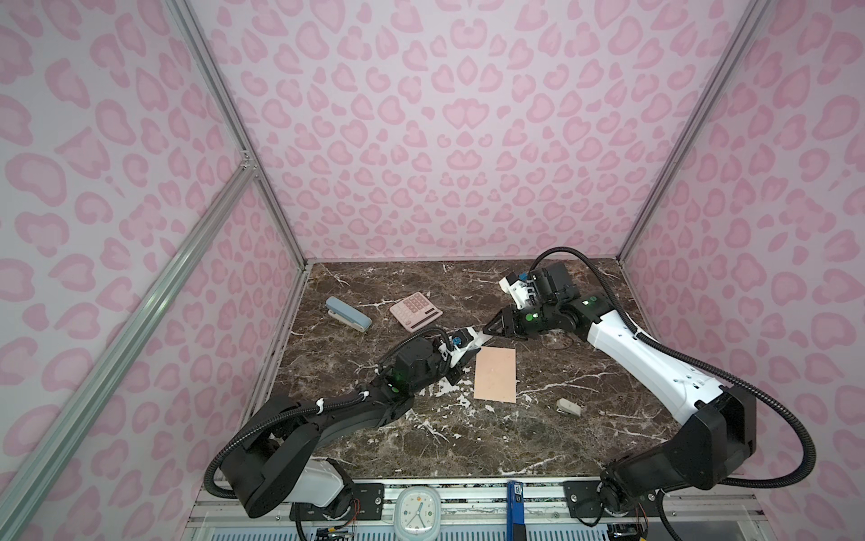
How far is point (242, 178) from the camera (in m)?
0.884
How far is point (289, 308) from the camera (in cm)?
115.2
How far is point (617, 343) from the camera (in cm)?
52.1
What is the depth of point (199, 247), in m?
0.729
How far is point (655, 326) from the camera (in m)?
1.094
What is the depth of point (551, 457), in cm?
80.7
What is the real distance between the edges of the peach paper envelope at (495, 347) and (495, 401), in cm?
15.8
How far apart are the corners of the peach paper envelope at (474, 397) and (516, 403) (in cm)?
11.1
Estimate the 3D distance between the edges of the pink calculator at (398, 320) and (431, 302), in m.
0.120
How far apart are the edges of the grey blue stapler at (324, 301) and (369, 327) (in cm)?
16.6
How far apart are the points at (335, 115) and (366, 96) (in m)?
0.097
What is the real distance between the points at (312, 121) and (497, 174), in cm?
53.5
